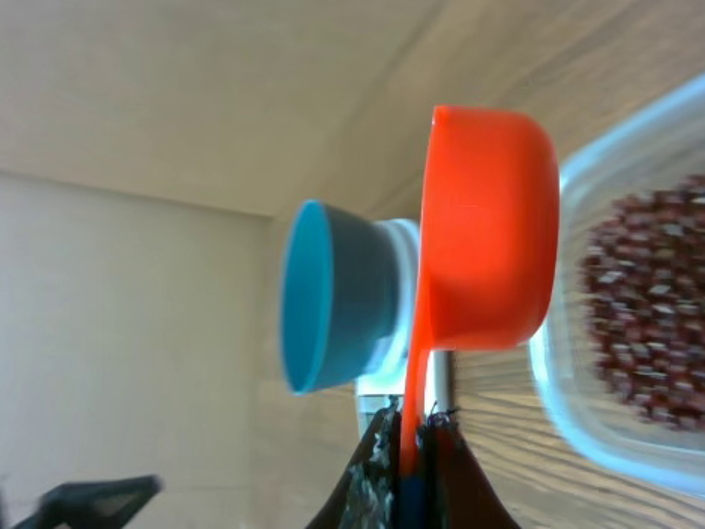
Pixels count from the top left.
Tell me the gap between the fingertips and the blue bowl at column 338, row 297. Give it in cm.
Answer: About 26.4 centimetres
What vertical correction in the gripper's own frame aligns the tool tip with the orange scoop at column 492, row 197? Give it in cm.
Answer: Up: 4.2 centimetres
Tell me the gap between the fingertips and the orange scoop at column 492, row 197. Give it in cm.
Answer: About 4.8 centimetres
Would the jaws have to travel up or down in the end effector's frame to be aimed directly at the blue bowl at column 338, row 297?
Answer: Down
